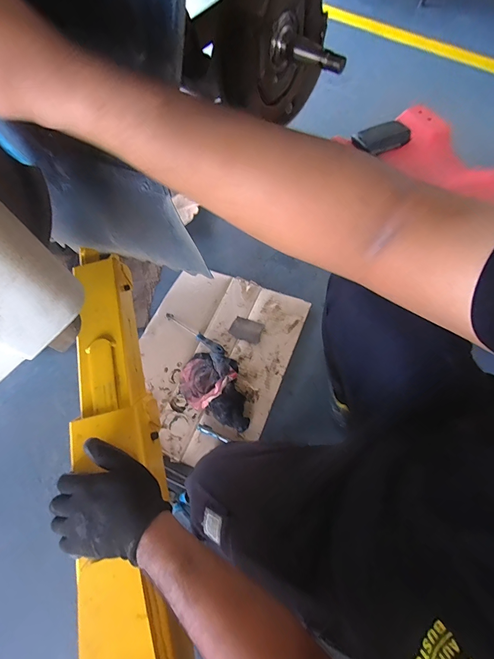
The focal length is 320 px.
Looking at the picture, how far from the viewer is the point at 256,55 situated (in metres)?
0.54

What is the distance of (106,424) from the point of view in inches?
17.68

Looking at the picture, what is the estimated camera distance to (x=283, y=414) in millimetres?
883

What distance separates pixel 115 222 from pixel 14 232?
0.792 ft

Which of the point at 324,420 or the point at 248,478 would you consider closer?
the point at 248,478

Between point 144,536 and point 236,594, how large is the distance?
11.5 centimetres

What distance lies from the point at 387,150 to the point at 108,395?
131.3 cm

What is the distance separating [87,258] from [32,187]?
0.32m

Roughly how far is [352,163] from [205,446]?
76.7 cm

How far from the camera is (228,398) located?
0.86 m

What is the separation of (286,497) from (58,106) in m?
0.54

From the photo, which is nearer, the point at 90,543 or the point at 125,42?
the point at 125,42

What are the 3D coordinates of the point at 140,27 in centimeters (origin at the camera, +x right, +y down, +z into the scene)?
(-9.0, -25.5, 27.0)

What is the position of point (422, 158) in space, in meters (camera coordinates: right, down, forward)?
(0.655, -0.638, 1.192)

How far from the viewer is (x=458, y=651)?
197mm

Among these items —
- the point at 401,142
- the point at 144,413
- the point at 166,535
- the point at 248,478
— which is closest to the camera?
the point at 166,535

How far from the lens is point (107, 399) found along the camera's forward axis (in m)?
0.48

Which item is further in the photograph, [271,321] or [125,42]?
[271,321]

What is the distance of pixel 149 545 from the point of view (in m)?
0.35

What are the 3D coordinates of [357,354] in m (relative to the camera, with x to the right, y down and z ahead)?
(0.181, 0.041, 0.524)

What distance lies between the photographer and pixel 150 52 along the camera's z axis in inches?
10.97

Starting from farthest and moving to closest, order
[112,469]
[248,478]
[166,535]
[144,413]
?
[248,478]
[144,413]
[112,469]
[166,535]

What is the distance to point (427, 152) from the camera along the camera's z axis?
118.6 centimetres
